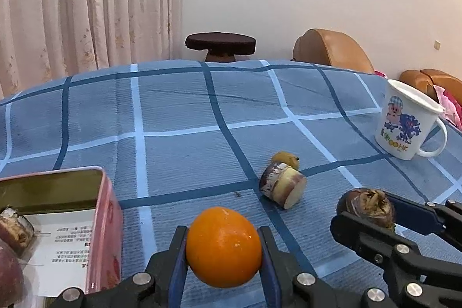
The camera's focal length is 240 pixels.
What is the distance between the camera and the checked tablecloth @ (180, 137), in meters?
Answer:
0.28 meters
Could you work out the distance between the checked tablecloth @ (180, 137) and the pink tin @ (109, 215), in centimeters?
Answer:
15 centimeters
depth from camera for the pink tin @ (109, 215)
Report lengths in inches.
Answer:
6 inches
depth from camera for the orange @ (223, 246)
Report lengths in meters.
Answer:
0.09 meters
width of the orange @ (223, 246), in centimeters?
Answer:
3 centimeters
